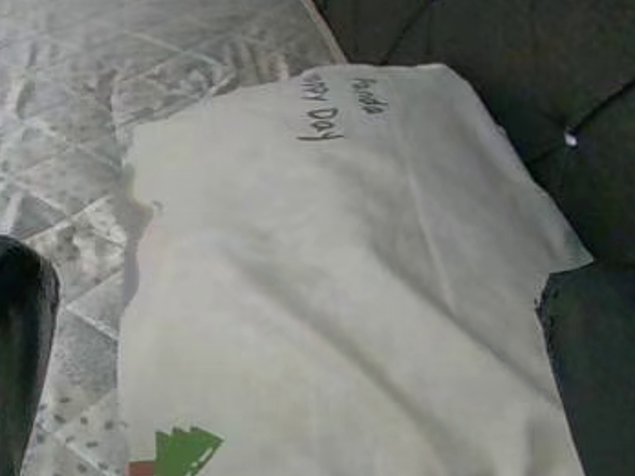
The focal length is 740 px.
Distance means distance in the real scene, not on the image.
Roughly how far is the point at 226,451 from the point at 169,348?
0.088 m

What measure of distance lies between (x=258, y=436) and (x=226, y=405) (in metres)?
0.030

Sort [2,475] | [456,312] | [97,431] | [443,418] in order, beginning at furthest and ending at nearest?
[97,431], [456,312], [443,418], [2,475]

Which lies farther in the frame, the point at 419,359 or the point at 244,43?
the point at 244,43

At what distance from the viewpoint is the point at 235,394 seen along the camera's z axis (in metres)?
0.392

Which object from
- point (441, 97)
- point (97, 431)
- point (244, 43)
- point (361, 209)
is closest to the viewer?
point (361, 209)

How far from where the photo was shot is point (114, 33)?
1.072 m

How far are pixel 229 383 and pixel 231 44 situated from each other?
764 mm

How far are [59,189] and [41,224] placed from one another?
6.0cm

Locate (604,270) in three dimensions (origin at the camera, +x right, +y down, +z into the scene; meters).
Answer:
(0.035, 0.004, 0.097)

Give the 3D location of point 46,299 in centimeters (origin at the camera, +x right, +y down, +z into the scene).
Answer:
(-3.5, 0.8, 9.3)

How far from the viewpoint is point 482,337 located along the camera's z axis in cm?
38.6

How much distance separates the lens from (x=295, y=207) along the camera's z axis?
479 mm

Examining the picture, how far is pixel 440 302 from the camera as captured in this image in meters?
0.402

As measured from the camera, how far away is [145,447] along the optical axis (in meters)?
0.405

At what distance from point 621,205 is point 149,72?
2.210 ft

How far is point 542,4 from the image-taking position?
0.572 meters

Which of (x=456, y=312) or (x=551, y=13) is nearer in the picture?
(x=456, y=312)

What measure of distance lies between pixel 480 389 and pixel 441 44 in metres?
0.462

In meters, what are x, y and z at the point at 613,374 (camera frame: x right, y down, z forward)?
(0.033, 0.016, 0.089)

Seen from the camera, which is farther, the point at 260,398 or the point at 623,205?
the point at 623,205

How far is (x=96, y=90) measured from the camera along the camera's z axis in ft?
3.072

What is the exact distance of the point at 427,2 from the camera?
0.774 m
